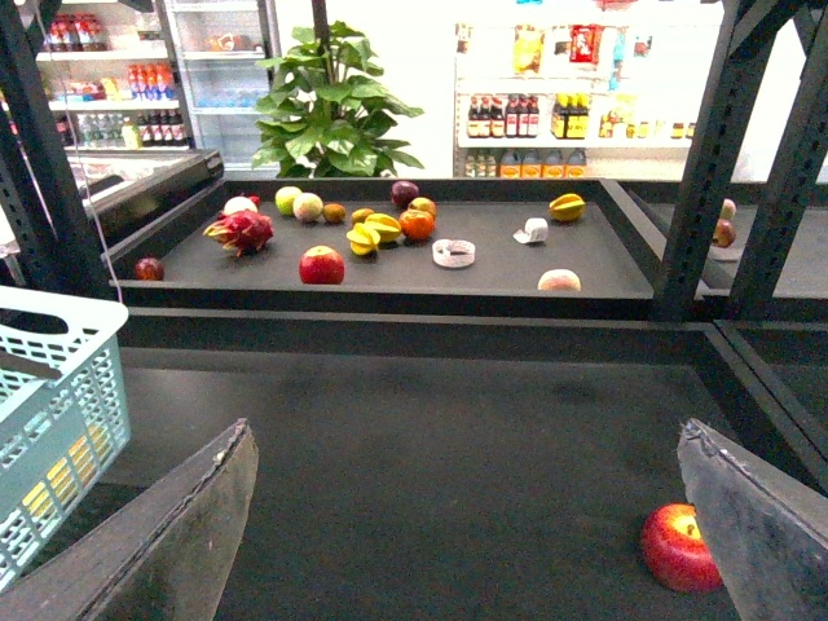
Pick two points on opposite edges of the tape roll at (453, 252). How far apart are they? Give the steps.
Real size ≈ 9.2 cm
Edge pixels: (432, 254), (474, 254)
Size in the image = 474 − 432 = 42 px
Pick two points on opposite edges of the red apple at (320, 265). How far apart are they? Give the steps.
Real size ≈ 8.8 cm
Edge pixels: (299, 265), (343, 265)
Size in the image = 343 − 299 = 44 px
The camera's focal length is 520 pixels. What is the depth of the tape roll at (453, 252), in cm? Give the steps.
Distance = focal length × real size ÷ size in the image = 520 × 9.2 ÷ 42 = 113.9 cm
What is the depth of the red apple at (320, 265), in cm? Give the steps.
Distance = focal length × real size ÷ size in the image = 520 × 8.8 ÷ 44 = 104.0 cm
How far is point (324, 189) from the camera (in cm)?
155.7
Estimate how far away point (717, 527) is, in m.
0.09
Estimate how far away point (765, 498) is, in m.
0.08
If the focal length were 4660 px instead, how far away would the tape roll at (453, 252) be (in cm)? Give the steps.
Distance = focal length × real size ÷ size in the image = 4660 × 9.2 ÷ 42 = 1020.8 cm
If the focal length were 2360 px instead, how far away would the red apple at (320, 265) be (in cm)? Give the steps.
Distance = focal length × real size ÷ size in the image = 2360 × 8.8 ÷ 44 = 472.0 cm
